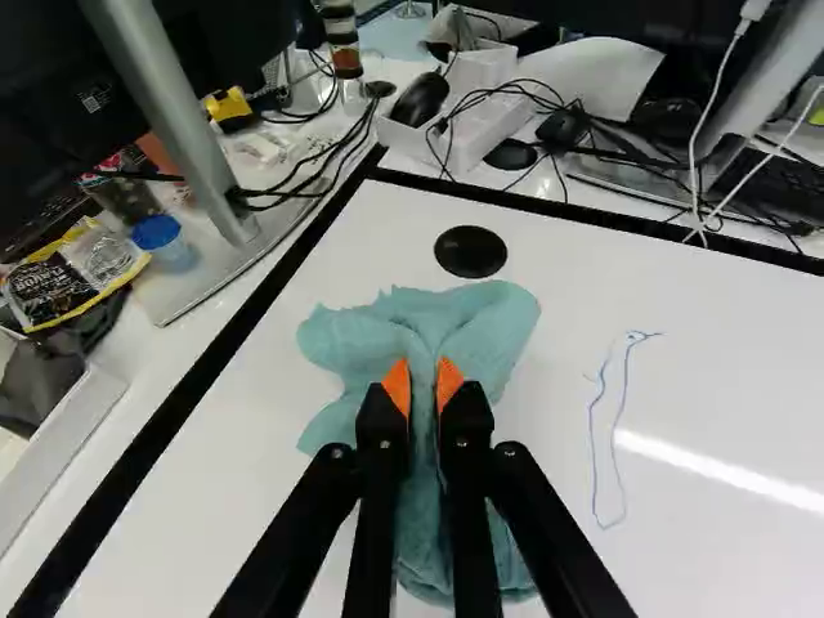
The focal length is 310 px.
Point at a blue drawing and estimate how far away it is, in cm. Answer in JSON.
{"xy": [592, 443], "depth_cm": 25.5}
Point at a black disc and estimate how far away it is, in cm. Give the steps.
Pixel: (469, 251)
Edges: (434, 252), (506, 252)
Size in pixels = 506 − 434 = 72 px
Actual size ≈ 8.8 cm
Distance = focal length × actual size / size in pixels = 310 × 8.8 / 72 = 37.9 cm
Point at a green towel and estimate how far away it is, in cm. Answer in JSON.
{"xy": [483, 322], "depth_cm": 20.0}
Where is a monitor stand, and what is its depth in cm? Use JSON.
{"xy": [180, 130], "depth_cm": 31.1}
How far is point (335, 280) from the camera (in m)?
0.353
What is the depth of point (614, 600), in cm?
7.6
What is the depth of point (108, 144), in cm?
32.9
